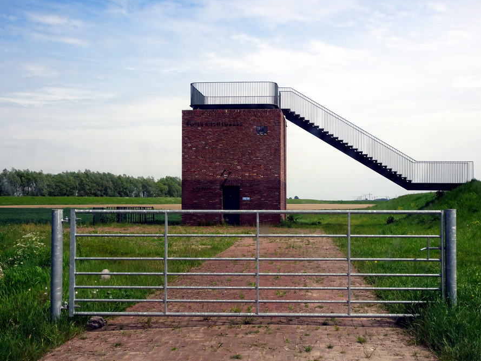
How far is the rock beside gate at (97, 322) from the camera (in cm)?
689.8
